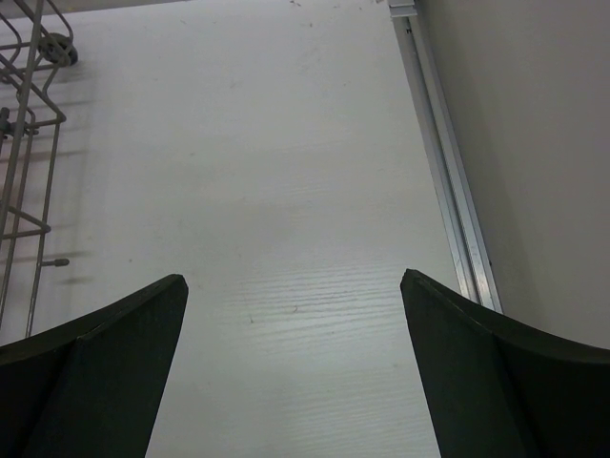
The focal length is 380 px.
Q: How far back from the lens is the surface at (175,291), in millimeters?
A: 137 millimeters
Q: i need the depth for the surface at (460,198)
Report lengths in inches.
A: 14.1 inches
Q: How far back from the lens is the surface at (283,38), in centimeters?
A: 41.9 centimeters
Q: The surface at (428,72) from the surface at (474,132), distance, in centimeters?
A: 8.8 centimeters
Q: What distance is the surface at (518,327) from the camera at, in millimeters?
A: 87 millimeters
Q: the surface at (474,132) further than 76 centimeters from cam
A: No
